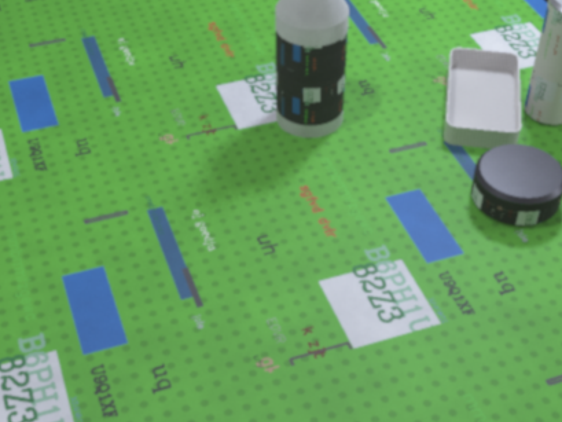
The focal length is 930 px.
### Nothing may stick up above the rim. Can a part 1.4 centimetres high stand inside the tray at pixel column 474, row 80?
Yes

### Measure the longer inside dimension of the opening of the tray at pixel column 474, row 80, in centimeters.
14.0

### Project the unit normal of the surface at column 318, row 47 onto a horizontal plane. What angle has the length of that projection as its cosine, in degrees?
0

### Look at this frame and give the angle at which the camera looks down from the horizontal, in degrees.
42

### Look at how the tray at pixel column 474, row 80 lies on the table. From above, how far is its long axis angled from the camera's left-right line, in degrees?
81

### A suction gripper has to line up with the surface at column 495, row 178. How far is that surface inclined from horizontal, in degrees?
1

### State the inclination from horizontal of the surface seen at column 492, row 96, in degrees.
0

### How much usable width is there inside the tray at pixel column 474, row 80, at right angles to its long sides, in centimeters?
7.1

